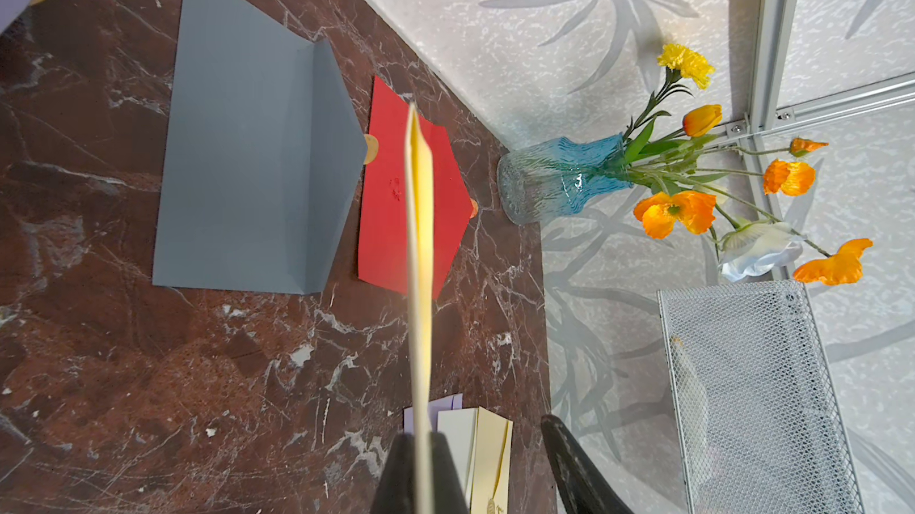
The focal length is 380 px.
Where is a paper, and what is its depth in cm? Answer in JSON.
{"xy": [265, 143], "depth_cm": 30.9}
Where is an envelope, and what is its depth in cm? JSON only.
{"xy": [477, 431], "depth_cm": 49.2}
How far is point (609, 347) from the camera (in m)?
0.757
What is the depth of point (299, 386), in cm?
30.0
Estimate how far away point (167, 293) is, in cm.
23.7
